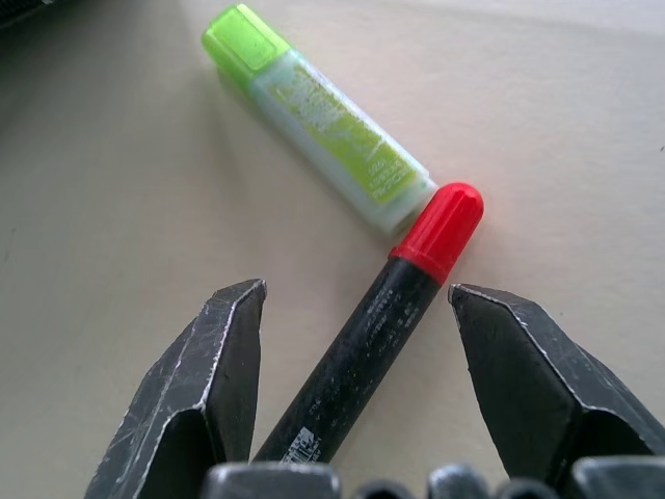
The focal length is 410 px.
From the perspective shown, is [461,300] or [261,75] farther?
[261,75]

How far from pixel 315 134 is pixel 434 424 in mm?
100

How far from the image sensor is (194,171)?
0.510ft

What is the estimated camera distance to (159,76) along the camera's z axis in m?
0.17

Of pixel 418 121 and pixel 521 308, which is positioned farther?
pixel 418 121

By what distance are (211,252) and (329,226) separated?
4.3 cm

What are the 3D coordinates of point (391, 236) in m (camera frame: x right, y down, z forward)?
(0.021, -0.004, 0.137)

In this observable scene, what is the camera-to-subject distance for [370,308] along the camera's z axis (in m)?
0.12

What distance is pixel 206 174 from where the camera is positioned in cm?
15.4

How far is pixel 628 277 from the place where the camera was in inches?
4.85

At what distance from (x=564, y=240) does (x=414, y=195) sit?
0.05 meters

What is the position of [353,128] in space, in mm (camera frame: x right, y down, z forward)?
(9, -41, 137)

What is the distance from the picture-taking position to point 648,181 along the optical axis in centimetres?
13.0

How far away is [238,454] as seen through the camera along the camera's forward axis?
0.07 metres

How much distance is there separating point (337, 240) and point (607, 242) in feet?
0.28

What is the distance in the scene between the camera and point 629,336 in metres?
0.12

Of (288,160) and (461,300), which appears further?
(288,160)

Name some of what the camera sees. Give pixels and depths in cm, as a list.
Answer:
- marker (390, 334): 11.7 cm
- highlighter (318, 132): 14.0 cm
